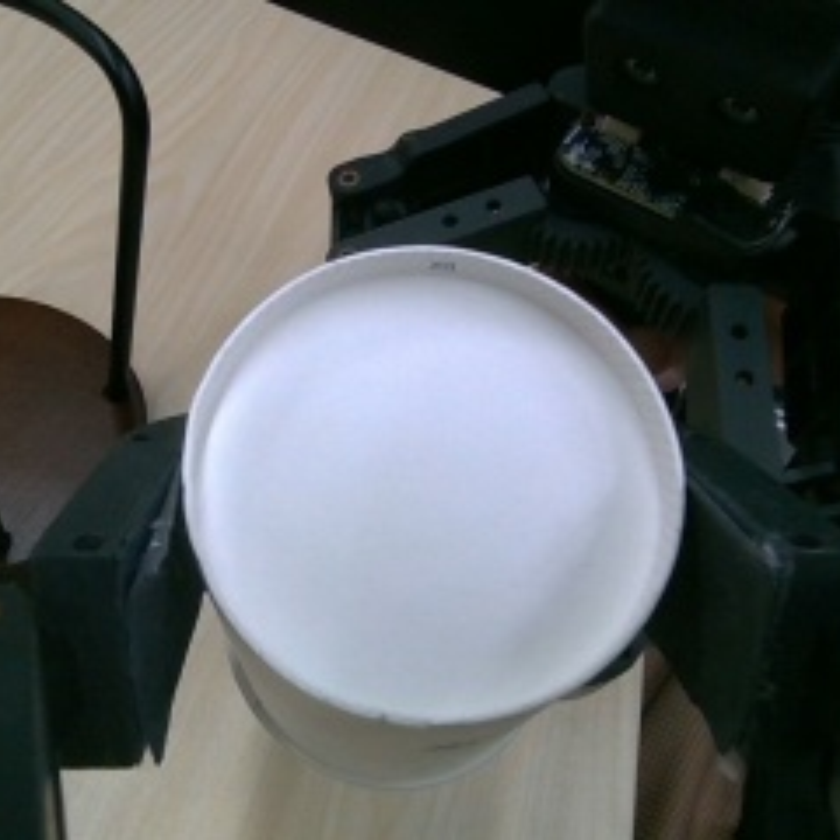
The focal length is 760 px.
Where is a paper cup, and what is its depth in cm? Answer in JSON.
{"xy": [435, 477], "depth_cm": 8.2}
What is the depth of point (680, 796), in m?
0.280
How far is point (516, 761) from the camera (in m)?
0.223
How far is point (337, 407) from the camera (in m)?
0.085
